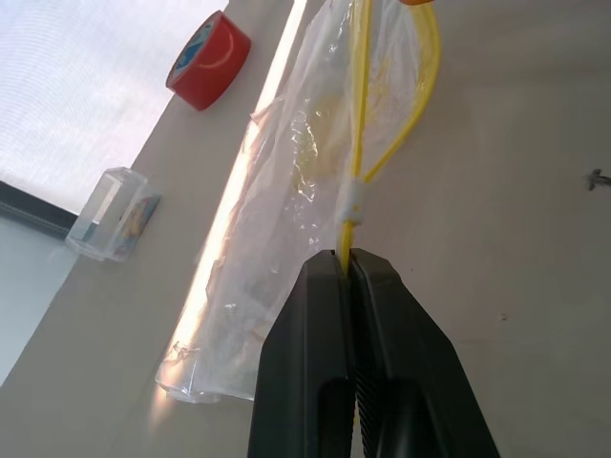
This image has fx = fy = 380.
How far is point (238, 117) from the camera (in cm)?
37.3
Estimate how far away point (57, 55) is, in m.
0.698
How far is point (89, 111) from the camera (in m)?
0.750
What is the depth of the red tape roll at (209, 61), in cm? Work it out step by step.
Actual size: about 10.6 cm
Edge pixels: (182, 99), (236, 27)
Size in the image = sqrt((236 - 182)^2 + (99 - 27)^2) = 90 px
Distance from the camera = focal length * actual size / size in the image = 380 * 10.6 / 90 = 44.8 cm
